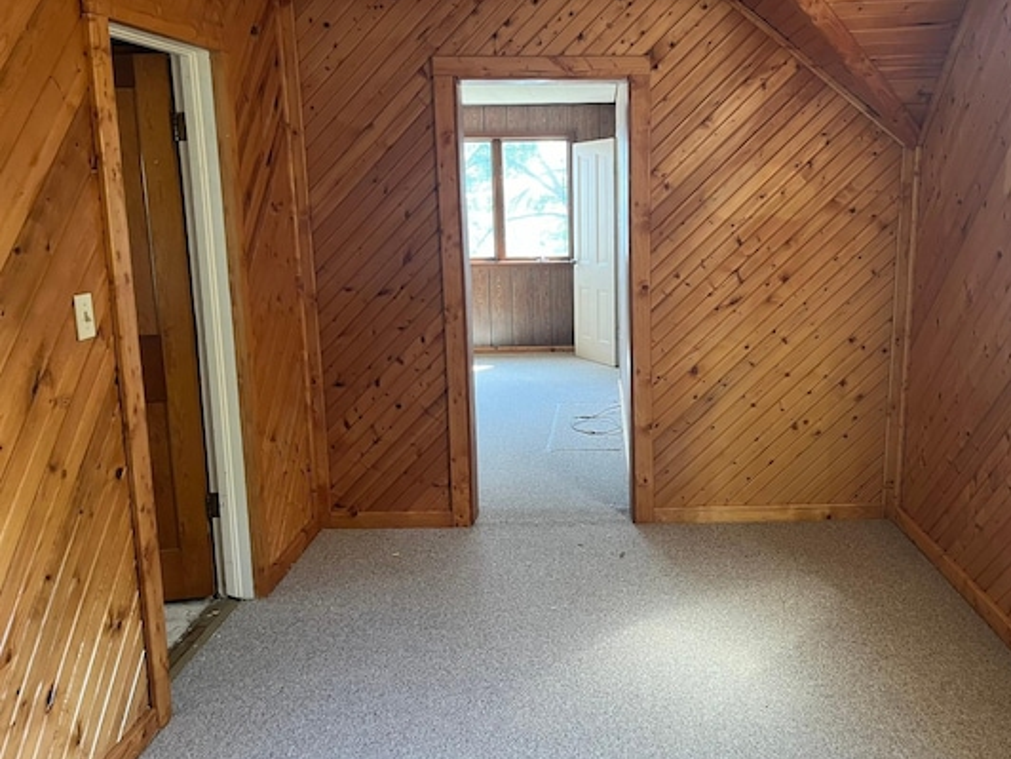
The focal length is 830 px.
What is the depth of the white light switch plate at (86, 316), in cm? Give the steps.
Edge pixels: (82, 293), (87, 340)
True size ≈ 12.4 cm
Size in pixels = √((87 - 82)² + (340 - 293)²) = 47 px
Depth = focal length × true size / size in pixels = 830 × 12.4 / 47 = 219.0 cm
